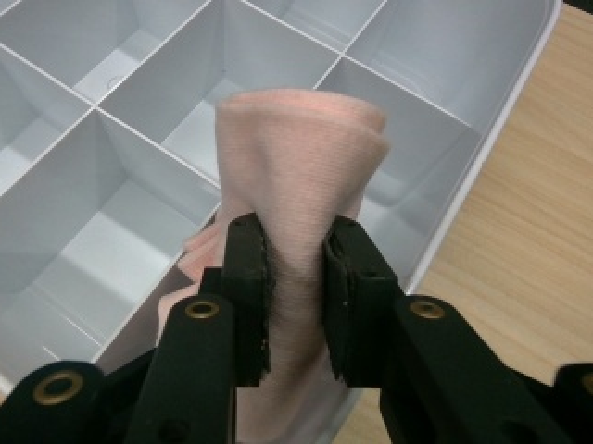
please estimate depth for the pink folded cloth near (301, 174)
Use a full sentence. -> The pink folded cloth near (301, 174) sits 9 cm from the camera.
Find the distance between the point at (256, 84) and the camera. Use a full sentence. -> The distance from the camera to the point at (256, 84) is 22 cm.
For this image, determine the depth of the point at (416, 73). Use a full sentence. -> The point at (416, 73) is at a depth of 24 cm.
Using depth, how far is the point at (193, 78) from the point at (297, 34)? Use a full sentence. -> The distance from the point at (193, 78) to the point at (297, 34) is 6 cm.
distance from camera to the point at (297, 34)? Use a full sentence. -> The camera is separated from the point at (297, 34) by 18 cm.
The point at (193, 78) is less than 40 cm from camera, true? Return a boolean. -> true
